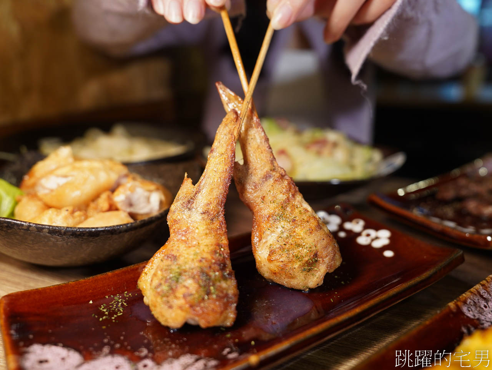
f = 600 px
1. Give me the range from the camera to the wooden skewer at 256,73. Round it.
33 cm.
